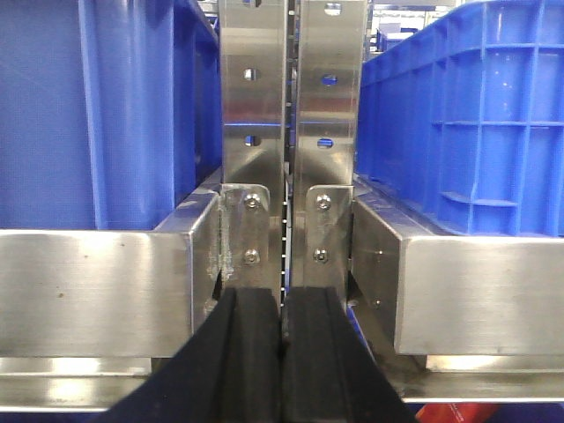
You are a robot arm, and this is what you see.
closest to lens, pixel (24,174) or pixel (196,411) ... pixel (196,411)
d(pixel (453,210), pixel (540,72)) (millimeters) ... 104
pixel (493,90) to pixel (549,71) straight line (millimeters) ... 36
